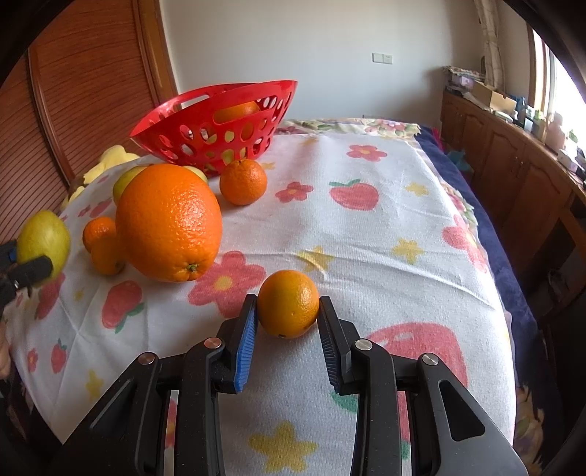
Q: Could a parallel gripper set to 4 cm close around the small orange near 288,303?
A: Yes
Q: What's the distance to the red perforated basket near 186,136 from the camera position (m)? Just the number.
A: 0.18
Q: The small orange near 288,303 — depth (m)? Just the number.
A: 0.10
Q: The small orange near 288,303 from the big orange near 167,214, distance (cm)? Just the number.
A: 8
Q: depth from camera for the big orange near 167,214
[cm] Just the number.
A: 11
